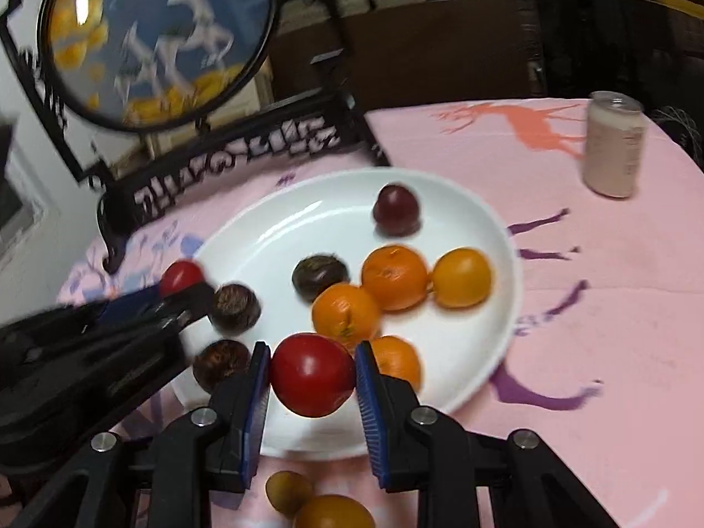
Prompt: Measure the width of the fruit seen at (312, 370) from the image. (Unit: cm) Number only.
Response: 3.0

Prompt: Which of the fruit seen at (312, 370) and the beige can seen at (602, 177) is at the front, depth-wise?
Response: fruit

